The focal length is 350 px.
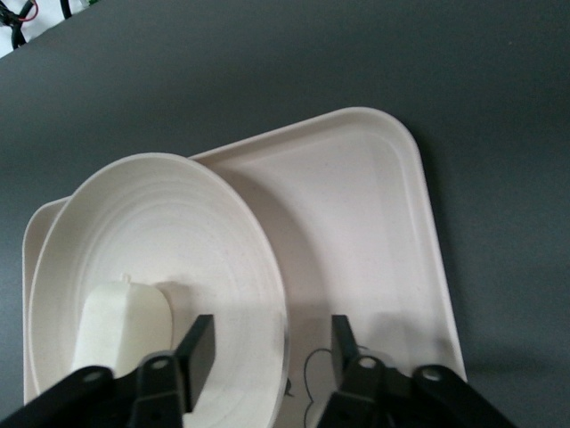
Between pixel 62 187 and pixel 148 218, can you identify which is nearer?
pixel 148 218

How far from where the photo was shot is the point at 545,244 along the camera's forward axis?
0.148 metres

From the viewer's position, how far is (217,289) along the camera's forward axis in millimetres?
205

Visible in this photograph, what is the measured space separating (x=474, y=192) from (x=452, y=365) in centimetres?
8.0

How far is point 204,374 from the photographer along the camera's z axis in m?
0.148

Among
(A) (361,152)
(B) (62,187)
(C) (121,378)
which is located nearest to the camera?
(C) (121,378)

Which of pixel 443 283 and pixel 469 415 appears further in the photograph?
pixel 443 283

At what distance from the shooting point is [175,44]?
0.242m

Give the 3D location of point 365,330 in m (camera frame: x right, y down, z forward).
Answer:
(0.039, 0.057, 0.169)

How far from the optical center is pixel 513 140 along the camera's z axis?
0.157 metres

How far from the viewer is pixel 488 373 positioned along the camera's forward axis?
0.151 metres

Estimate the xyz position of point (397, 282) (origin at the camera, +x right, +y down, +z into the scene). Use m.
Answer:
(0.053, 0.032, 0.165)

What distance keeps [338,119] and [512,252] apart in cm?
10.6

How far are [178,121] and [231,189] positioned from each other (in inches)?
2.91

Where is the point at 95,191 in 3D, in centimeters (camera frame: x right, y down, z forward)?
(-12.8, -1.6, 22.9)

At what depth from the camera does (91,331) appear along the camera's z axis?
0.192 metres

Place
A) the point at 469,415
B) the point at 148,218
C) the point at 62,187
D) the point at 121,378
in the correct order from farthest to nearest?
1. the point at 62,187
2. the point at 148,218
3. the point at 121,378
4. the point at 469,415

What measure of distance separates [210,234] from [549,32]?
199mm

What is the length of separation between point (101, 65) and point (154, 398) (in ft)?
0.881

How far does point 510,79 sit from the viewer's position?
160 millimetres

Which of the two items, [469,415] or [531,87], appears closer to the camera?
[469,415]

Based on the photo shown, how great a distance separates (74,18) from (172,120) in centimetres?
15.8

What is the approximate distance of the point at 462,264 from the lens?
0.524 ft
